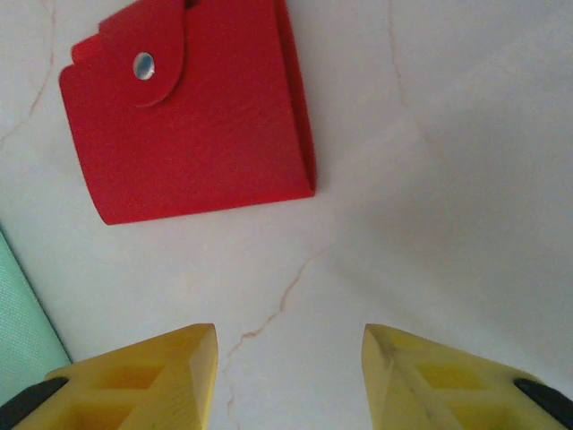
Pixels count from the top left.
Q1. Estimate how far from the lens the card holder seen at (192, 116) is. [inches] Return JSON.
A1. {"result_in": 5.1}

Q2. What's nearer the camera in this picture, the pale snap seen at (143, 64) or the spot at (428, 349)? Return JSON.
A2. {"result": "spot at (428, 349)"}

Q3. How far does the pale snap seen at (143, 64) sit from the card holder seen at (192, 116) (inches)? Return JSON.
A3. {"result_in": 1.1}

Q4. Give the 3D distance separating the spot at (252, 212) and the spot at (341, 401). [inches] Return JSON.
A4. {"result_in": 3.3}

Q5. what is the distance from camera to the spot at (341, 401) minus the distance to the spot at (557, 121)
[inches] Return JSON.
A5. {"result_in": 1.8}

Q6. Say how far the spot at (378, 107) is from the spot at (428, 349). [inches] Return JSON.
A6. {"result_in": 3.0}

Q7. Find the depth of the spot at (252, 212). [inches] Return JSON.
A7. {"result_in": 5.6}

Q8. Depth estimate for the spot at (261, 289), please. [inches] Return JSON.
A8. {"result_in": 5.8}

